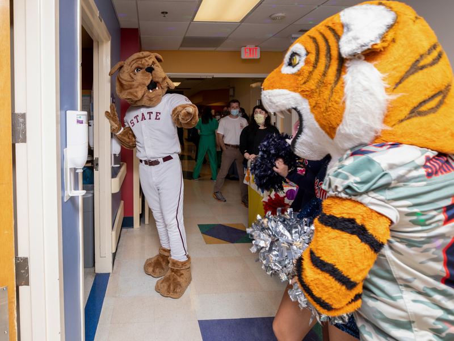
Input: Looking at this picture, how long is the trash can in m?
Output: Around 0.72 metres
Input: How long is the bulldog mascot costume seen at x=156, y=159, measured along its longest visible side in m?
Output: Around 1.95 metres
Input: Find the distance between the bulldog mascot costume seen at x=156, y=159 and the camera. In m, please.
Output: Around 3.84 metres
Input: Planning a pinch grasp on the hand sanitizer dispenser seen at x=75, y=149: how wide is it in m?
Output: Around 0.11 metres
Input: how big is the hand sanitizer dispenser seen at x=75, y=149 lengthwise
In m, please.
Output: Around 0.47 metres
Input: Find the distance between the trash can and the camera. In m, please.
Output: Around 4.26 metres
